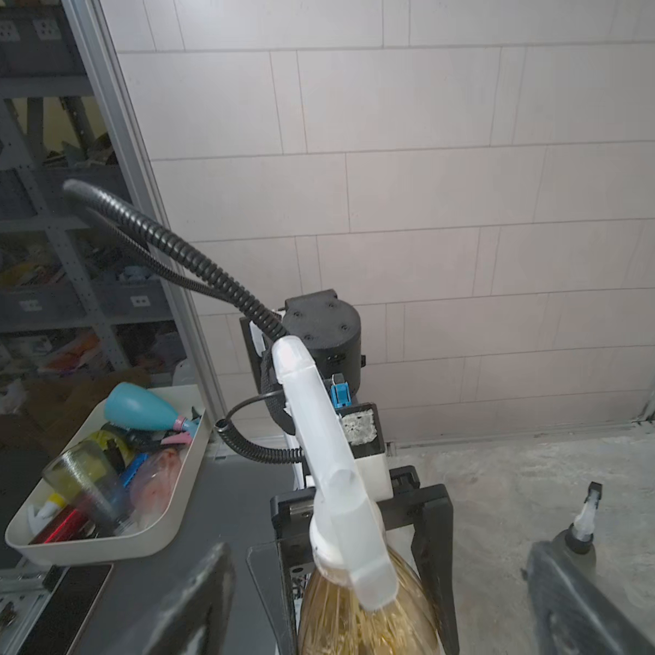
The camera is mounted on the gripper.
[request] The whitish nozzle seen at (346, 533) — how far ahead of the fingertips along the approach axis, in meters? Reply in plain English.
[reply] 0.019 meters or so.
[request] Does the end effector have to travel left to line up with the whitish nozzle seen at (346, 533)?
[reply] Yes
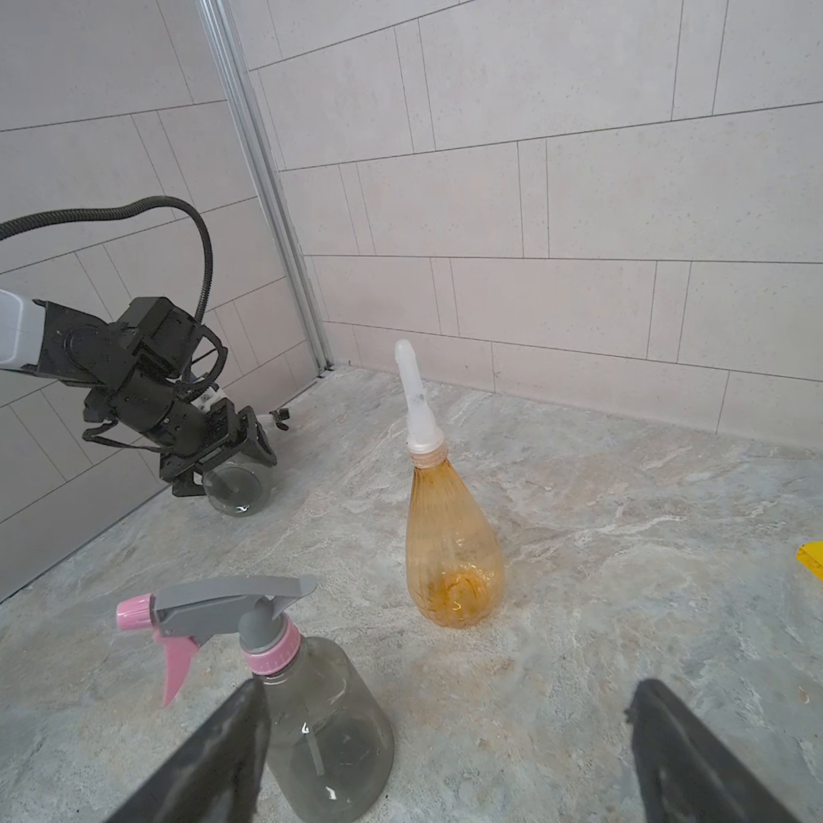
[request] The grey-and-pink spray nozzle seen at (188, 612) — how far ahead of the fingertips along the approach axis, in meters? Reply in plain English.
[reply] 0.110 meters or so.
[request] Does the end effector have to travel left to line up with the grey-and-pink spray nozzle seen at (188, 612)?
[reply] Yes
